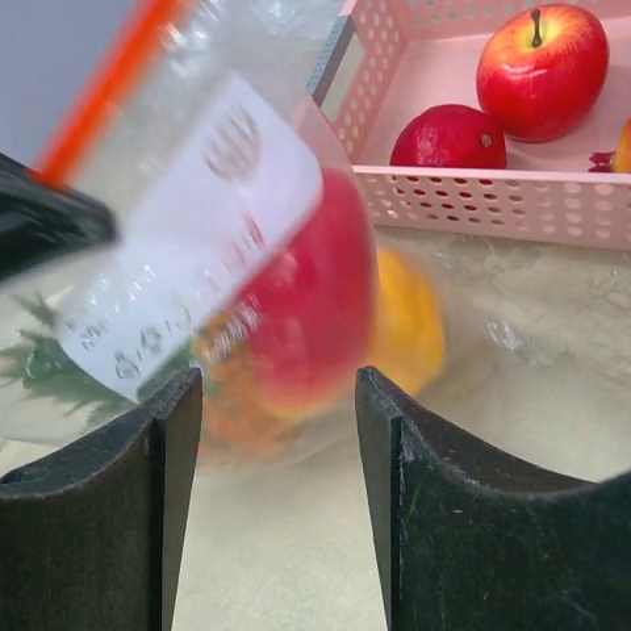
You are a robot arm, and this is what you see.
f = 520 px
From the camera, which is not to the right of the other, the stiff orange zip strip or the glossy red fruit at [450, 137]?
The stiff orange zip strip.
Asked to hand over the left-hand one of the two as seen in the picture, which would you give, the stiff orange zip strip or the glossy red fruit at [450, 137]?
The stiff orange zip strip.
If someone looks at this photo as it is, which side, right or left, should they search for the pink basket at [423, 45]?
Right.
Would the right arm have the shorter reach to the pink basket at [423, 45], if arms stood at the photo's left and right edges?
Yes.
